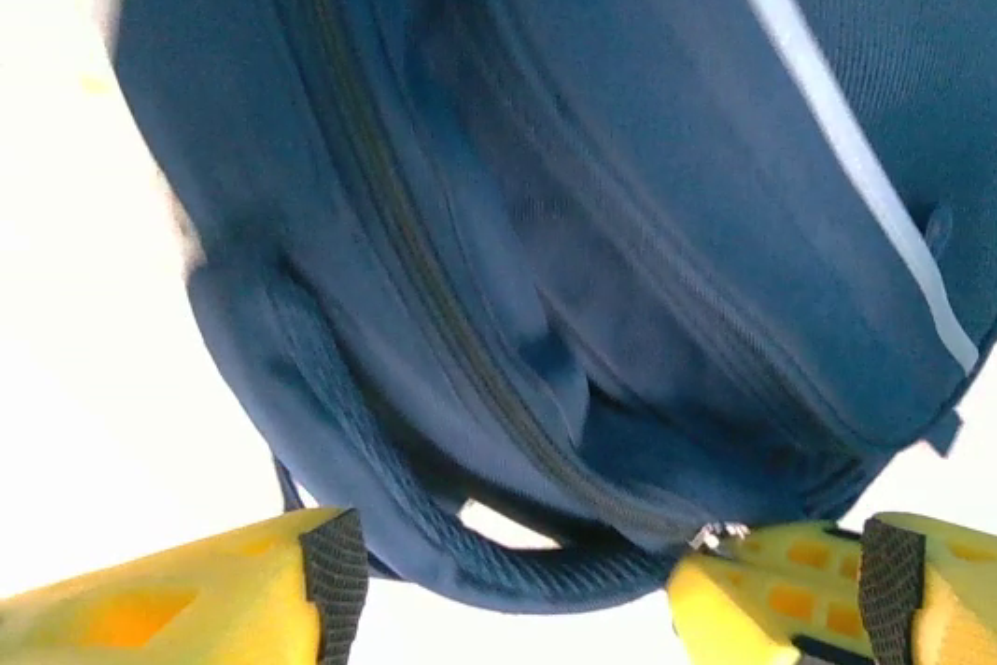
what correction lines the end effector up with the backpack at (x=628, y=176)? horizontal and vertical
I need it in inches. Return JSON. Positive means right and up. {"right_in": 0.1, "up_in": 0.9}
Find: distance between gripper tips and the zipper track at (x=366, y=141). I need it in inches. Return JSON. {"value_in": 3.0}
